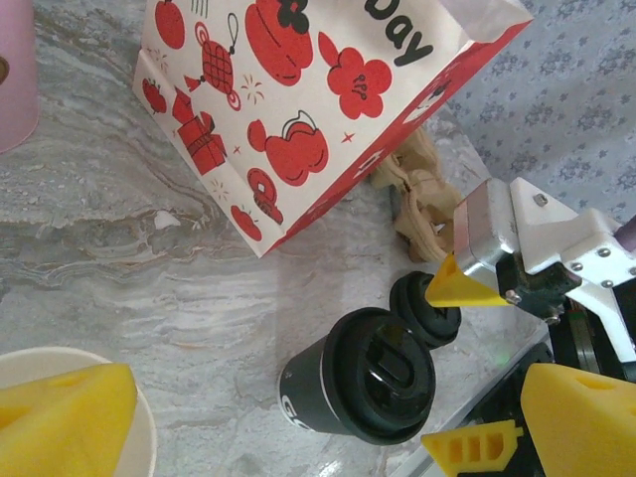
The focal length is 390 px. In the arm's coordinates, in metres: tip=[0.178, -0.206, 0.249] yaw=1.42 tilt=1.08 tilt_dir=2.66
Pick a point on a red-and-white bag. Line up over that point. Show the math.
Red-and-white bag: pixel (299, 110)
Where the gripper would land: (150, 441)
Gap right in the image ≈ 0.023 m
Gap up in the image ≈ 0.186 m
Image right, in the arm's axes = (cos(yaw), sin(yaw)) = (cos(1.42), sin(1.42)) = (0.150, 0.989)
Image up, in the arm's axes = (-sin(yaw), cos(yaw)) = (-0.989, 0.150)
Move = gap right · image right + gap up · image up = 0.023 · (0.150, 0.989) + 0.186 · (-0.989, 0.150) = (-0.181, 0.051) m
Goal = tip + move = (0.178, -0.206) + (-0.181, 0.051) = (-0.003, -0.155) m
Distance to move = √((-0.181)² + 0.051²) = 0.188 m
Lined up before moving (within 0.02 m)? 0.188 ≥ 0.02, so no
